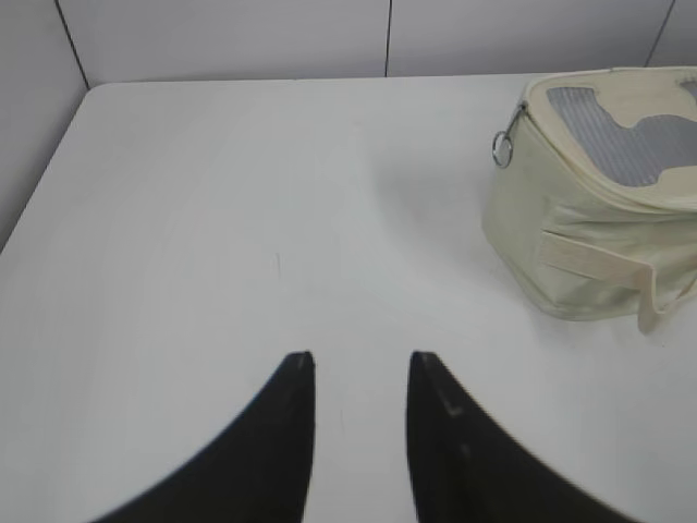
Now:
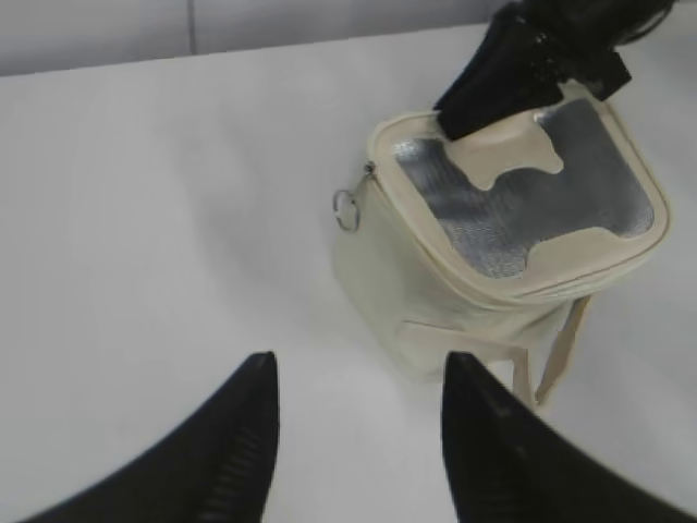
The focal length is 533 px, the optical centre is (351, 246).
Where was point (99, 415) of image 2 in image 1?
[302, 295]
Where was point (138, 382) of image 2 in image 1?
[332, 282]
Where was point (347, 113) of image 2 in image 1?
hidden
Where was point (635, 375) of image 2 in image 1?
out of view
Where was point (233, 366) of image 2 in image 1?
[404, 288]
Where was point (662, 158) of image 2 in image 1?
out of view
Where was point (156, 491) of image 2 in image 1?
on the gripper
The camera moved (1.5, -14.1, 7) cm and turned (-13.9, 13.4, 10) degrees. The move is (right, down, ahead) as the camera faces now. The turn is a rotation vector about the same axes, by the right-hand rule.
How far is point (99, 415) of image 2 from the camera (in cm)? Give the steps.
In image 1: (302, 295)
Lens distortion: small
Corrected for the turn = (302, 295) rotated by (13.9, -13.4, -10) degrees = (169, 184)
Shift in y = 184 - 415 = -231 px
Pixels from centre = 184 - 246 = -62 px
Depth = (focal length * move down - pixels from centre * move ahead) / shift = (533 * (-14.1) - (-62) * 7) / (-231) = (-7515.3 - (-434)) / (-231) = -7081.3 / (-231) = 30.7 cm
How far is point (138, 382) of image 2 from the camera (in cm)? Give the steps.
In image 1: (332, 282)
Lens distortion: small
Corrected for the turn = (332, 282) rotated by (13.9, -13.4, -10) degrees = (198, 165)
Shift in y = 165 - 382 = -217 px
Pixels from centre = 165 - 246 = -81 px
Depth = (focal length * move down - pixels from centre * move ahead) / shift = (533 * (-14.1) - (-81) * 7) / (-217) = (-7515.3 - (-567)) / (-217) = -6948.3 / (-217) = 32.0 cm
